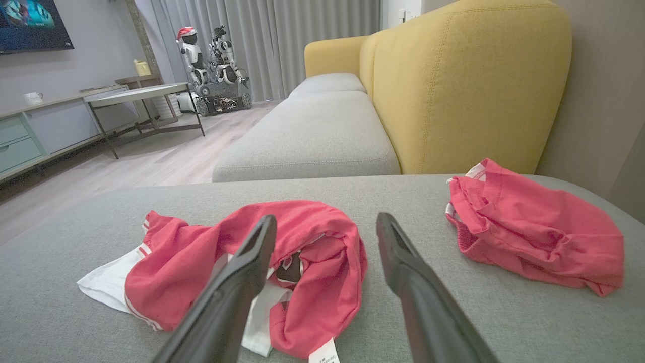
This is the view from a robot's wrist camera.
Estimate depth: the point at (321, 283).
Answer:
23.2 centimeters
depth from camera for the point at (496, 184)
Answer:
30.8 centimeters
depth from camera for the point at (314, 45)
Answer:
267.9 centimeters
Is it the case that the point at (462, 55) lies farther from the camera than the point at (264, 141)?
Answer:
No
